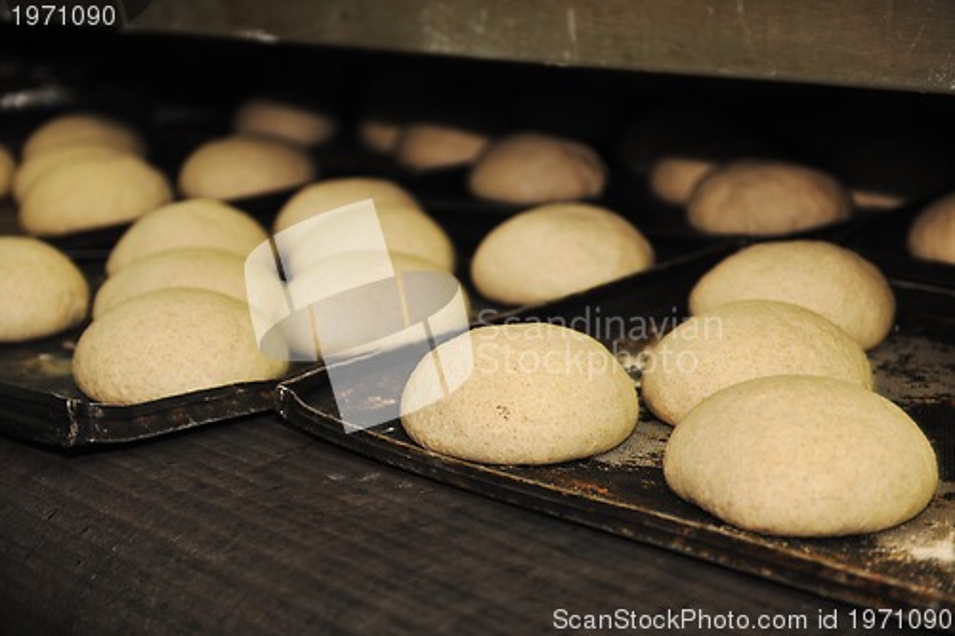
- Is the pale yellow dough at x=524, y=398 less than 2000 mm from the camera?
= yep
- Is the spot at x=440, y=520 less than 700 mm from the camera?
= nope
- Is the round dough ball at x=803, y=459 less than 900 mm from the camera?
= nope
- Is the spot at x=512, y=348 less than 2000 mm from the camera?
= yep
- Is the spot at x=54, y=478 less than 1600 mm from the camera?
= yep
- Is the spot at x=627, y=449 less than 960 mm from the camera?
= nope
